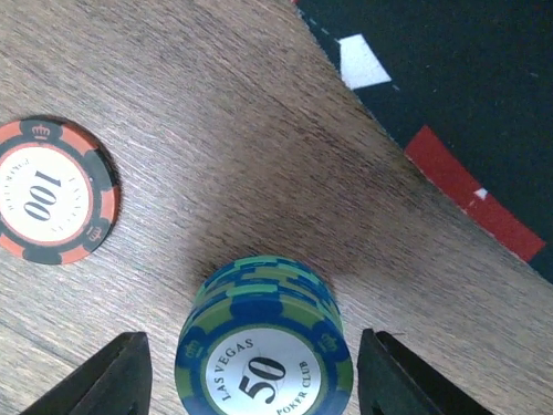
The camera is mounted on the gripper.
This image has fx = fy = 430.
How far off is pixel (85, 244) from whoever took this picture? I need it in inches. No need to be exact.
4 inches
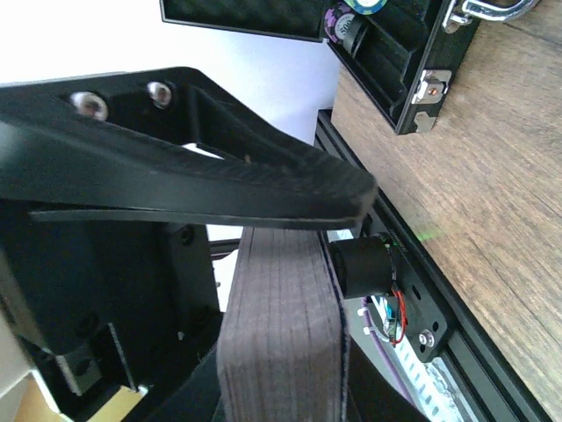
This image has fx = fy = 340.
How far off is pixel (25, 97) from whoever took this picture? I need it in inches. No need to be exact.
3 inches
